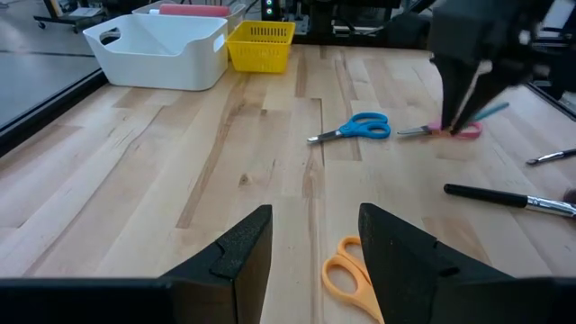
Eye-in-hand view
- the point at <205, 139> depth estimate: 37 cm.
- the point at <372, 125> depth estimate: 39 cm.
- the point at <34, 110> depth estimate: 39 cm.
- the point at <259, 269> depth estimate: 8 cm.
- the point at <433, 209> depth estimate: 28 cm.
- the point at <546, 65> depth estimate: 23 cm.
